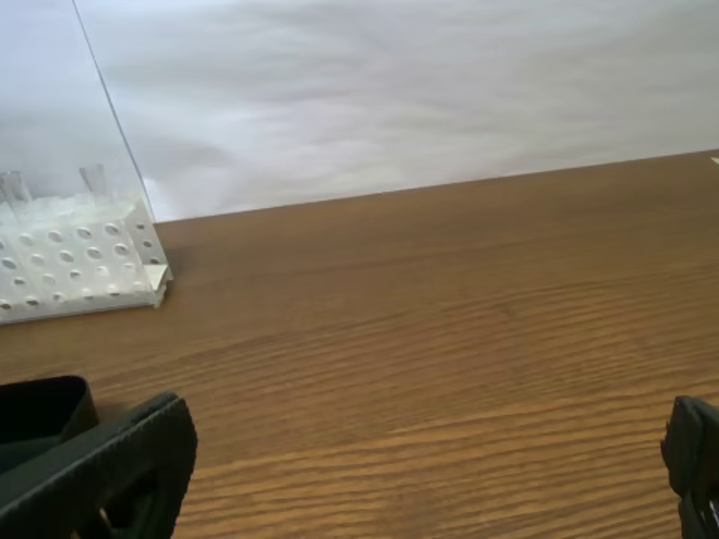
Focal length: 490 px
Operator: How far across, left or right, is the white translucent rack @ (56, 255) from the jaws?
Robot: 334 mm to the left.
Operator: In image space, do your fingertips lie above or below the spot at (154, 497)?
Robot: Above.
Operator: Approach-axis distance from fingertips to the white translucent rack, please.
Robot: 262 mm.
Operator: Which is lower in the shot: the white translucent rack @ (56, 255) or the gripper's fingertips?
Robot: The gripper's fingertips.
